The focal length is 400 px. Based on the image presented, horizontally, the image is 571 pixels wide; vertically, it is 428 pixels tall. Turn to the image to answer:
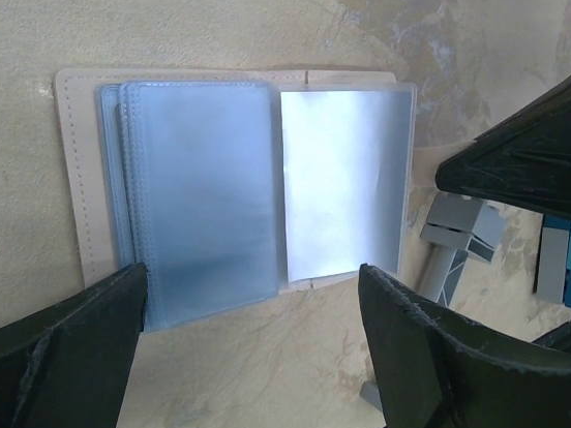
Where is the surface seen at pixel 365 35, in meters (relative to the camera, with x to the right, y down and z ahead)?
(0.040, -0.090, 0.202)

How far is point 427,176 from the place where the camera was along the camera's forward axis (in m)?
0.249

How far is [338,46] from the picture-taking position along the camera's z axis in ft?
0.638

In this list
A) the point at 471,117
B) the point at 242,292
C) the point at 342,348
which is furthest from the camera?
the point at 471,117

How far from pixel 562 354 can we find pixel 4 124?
0.160 metres

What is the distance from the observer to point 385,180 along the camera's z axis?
202 mm

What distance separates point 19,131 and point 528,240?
359 mm

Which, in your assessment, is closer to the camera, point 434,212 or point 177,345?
point 177,345

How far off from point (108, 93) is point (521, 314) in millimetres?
370

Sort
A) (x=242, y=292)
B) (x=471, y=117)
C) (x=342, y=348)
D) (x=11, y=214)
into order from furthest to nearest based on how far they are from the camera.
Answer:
(x=471, y=117), (x=342, y=348), (x=242, y=292), (x=11, y=214)

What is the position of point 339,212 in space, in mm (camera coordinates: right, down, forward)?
(26, -1, 194)

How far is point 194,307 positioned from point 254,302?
0.039 meters

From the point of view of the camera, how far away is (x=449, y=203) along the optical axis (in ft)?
0.809

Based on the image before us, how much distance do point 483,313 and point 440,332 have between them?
26.9 cm

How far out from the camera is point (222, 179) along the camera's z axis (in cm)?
16.0

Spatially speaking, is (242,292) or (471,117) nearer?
(242,292)

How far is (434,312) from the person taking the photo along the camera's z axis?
0.322 ft

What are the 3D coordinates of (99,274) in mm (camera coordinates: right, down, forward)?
(-71, 23, 151)

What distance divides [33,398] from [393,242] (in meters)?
0.179

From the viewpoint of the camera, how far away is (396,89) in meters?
0.196

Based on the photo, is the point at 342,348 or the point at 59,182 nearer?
the point at 59,182

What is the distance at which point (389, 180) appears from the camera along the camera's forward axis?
204 millimetres

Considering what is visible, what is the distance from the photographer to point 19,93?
127 millimetres
